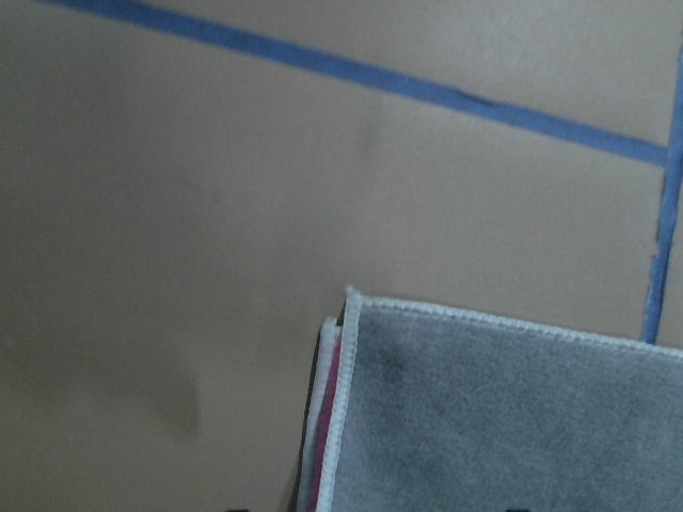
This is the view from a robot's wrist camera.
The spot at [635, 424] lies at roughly 21.8cm from the camera.
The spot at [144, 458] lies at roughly 18.9cm from the camera.
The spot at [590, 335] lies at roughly 21.9cm from the camera.
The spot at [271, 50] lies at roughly 20.7cm from the camera.
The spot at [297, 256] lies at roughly 20.3cm from the camera.
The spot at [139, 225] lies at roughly 19.5cm from the camera.
